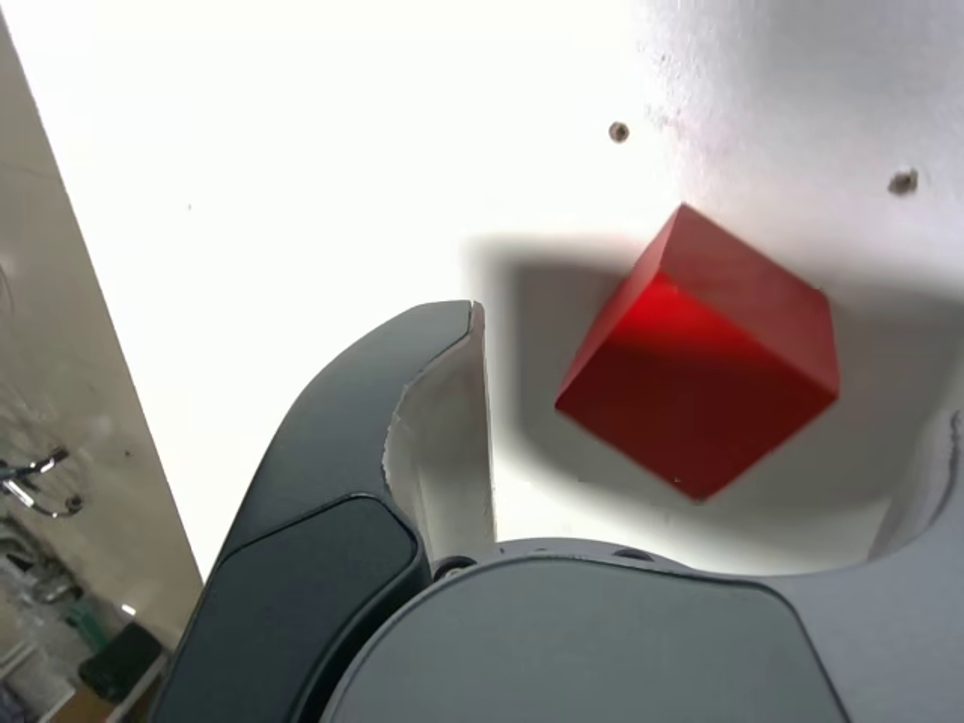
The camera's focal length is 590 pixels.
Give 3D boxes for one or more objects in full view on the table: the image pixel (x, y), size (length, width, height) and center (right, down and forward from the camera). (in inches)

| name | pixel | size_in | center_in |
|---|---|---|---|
| red cube | [710, 356] | [1.6, 1.6, 1.7] | [1.9, -0.2, 5.3] |

